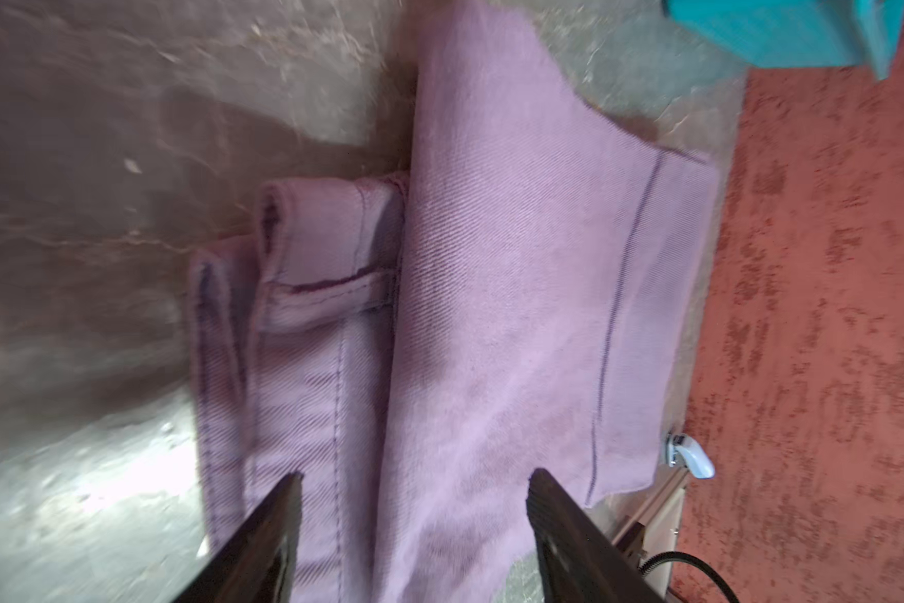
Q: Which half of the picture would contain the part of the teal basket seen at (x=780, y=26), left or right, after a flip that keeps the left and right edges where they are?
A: right
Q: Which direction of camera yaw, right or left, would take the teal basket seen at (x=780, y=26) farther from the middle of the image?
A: left
